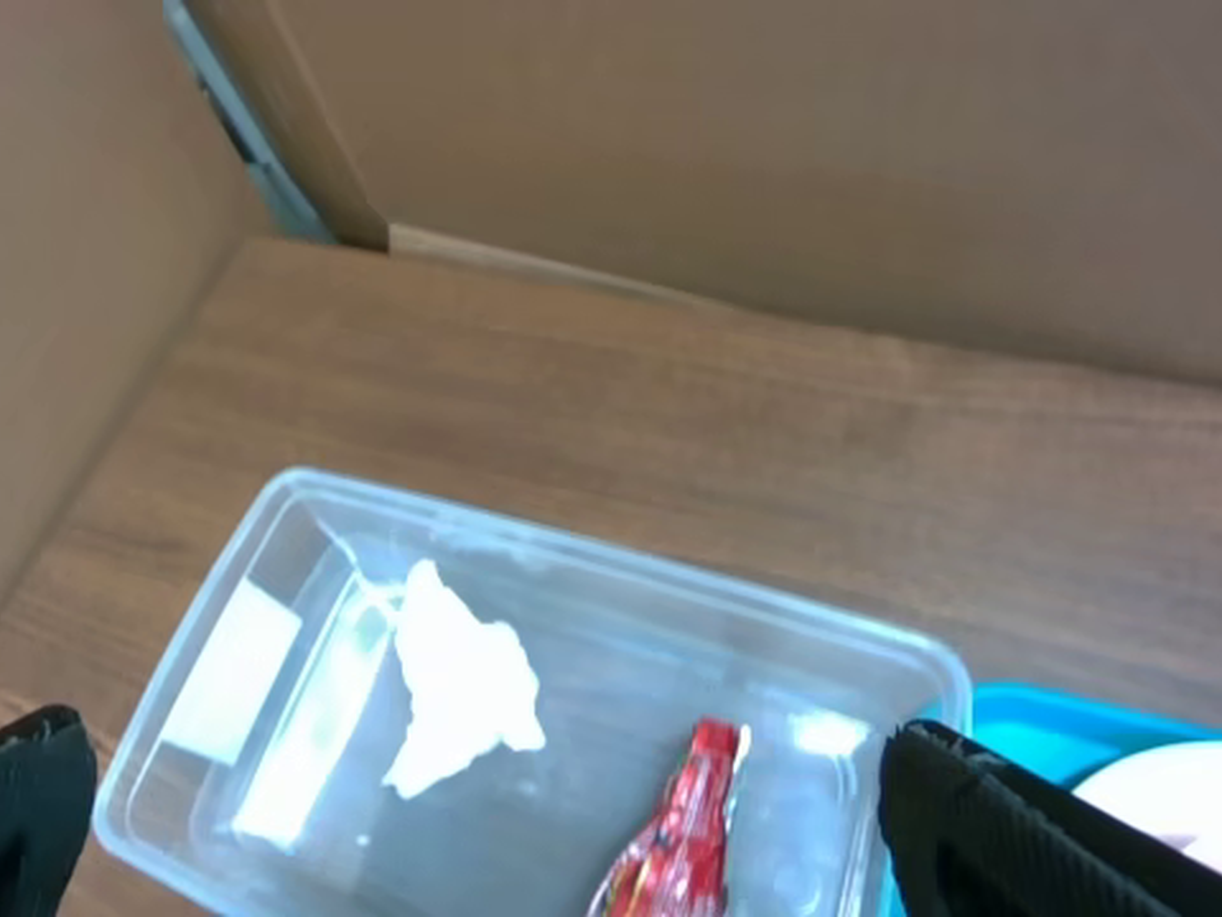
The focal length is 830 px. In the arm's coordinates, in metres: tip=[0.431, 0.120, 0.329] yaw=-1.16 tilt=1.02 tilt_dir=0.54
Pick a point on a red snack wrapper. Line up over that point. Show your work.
Red snack wrapper: at (668, 877)
Spot straight below the gripper: (636, 913)
Offset right in the image ≈ 0.015 m
Offset up in the image ≈ 0.013 m
Image right, in the arm's axes = (cos(yaw), sin(yaw)) = (cos(-1.16), sin(-1.16)) = (0.399, -0.917)
Image up, in the arm's axes = (-sin(yaw), cos(yaw)) = (0.917, 0.399)
Move = offset right × image right + offset up × image up = 0.015 × (0.399, -0.917) + 0.013 × (0.917, 0.399) = (0.018, -0.009) m
New position = tip + move = (0.431, 0.120) + (0.018, -0.009) = (0.449, 0.111) m
Distance to move = √(0.018² + (-0.009)²) = 0.02012 m
Already lined up (within 0.02 m)? 0.02012 ≥ 0.02, so no
